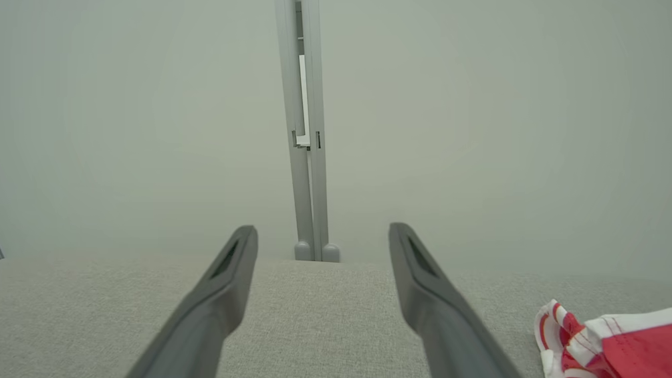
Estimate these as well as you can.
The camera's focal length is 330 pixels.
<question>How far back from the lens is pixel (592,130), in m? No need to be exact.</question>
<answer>Close to 0.63 m.</answer>
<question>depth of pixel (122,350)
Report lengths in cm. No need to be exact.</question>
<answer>Somewhere near 29 cm.</answer>
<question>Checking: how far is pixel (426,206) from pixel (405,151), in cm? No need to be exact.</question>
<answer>About 13 cm apart.</answer>
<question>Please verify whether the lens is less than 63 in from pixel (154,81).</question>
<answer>yes</answer>
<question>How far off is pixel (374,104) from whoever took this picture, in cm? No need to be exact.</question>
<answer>I'd estimate 66 cm.</answer>
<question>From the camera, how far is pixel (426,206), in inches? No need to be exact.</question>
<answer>Around 28 in.</answer>
